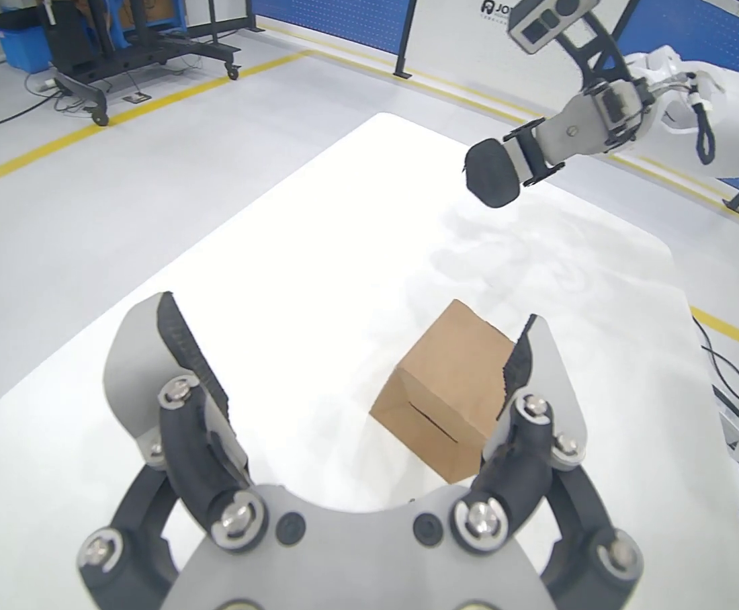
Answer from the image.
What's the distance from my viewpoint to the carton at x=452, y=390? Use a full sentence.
Relative to the camera, the carton at x=452, y=390 sits at a depth of 20.2 centimetres.
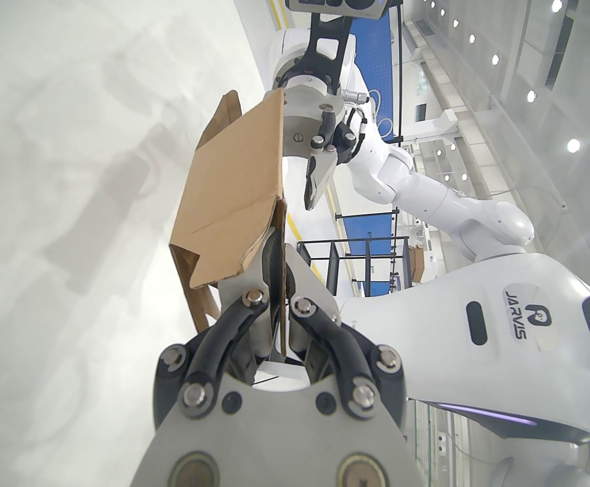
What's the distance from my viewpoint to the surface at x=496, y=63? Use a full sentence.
Relative to the camera, the surface at x=496, y=63 sits at a depth of 343.5 centimetres.
